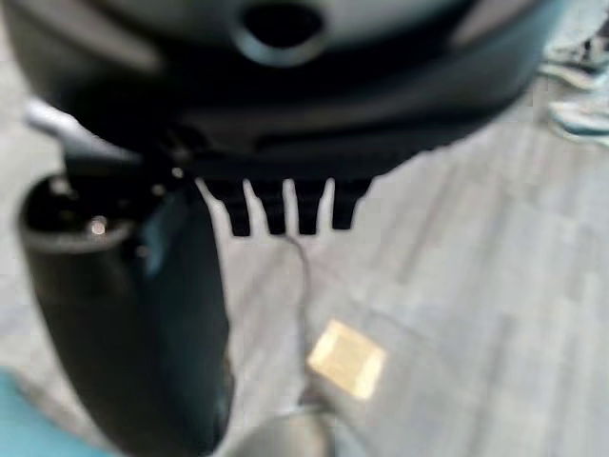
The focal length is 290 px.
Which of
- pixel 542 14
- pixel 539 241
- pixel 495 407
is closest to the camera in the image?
pixel 542 14

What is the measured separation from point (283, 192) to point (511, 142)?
0.99 metres

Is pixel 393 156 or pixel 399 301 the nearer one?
pixel 393 156

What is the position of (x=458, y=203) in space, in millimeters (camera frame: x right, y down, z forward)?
(407, -91, 763)

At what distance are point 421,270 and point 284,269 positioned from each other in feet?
1.08

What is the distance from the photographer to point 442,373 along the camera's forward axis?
572 millimetres

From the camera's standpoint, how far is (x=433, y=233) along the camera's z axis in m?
0.72

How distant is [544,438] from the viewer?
1.661 ft

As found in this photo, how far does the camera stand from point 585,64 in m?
0.90

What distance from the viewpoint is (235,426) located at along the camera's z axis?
55.6cm

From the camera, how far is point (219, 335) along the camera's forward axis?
92 millimetres

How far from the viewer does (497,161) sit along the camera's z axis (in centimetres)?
81.6

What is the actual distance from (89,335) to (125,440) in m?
0.05

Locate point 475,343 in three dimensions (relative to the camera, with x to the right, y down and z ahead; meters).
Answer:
(0.353, 0.219, 0.595)

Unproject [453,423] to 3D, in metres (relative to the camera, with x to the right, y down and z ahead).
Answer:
(0.276, 0.344, 0.532)

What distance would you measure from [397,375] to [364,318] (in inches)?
4.96

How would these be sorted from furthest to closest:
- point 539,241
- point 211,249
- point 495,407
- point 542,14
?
point 539,241, point 495,407, point 211,249, point 542,14

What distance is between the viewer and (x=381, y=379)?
577mm

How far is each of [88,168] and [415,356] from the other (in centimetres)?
65.1

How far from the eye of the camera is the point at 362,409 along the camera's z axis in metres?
0.55

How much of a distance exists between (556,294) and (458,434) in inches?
14.65

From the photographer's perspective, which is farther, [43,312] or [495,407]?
[495,407]

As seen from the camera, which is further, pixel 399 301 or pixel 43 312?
pixel 399 301
